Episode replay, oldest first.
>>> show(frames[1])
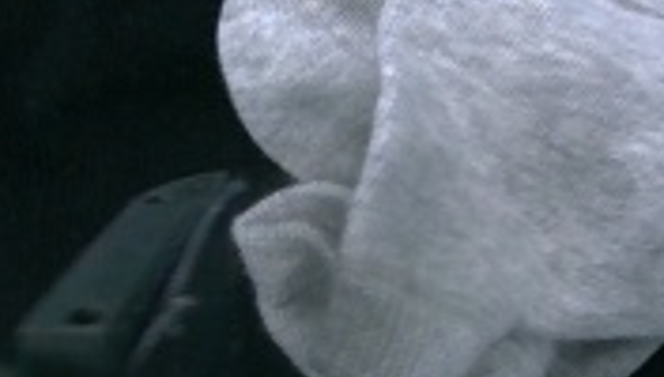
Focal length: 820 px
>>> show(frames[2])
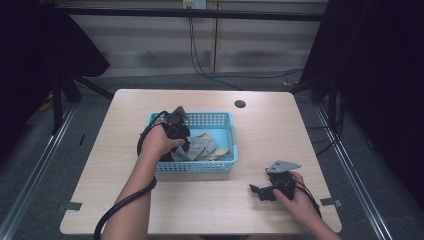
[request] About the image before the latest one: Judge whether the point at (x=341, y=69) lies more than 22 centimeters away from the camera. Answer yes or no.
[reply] No
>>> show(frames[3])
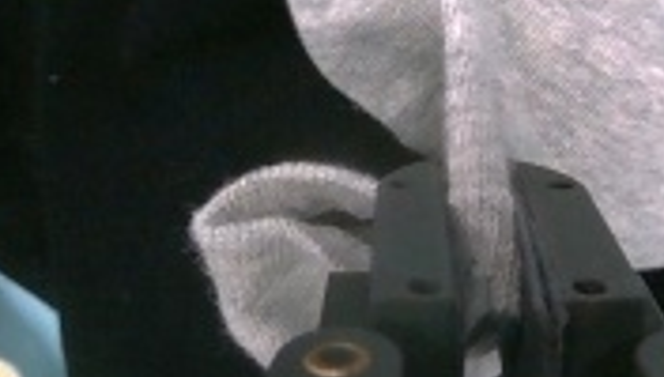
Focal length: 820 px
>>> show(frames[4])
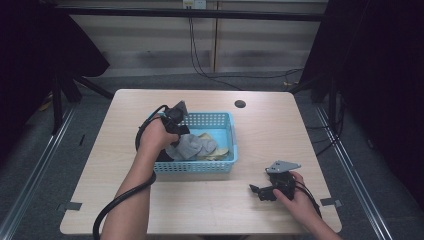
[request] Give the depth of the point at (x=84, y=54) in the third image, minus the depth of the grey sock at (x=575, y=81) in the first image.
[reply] 5.7 centimeters
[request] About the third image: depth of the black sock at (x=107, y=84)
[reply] 15.7 centimeters
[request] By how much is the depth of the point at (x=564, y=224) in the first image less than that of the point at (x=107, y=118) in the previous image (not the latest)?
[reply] 5.4 centimeters
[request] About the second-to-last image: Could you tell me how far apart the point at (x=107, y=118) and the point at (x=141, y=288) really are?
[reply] 3.4 centimeters
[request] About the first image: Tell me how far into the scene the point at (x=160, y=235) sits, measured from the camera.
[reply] 8.6 centimeters
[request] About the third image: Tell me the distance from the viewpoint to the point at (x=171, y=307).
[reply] 16.5 centimeters
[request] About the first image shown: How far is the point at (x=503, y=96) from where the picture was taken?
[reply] 10.1 centimeters
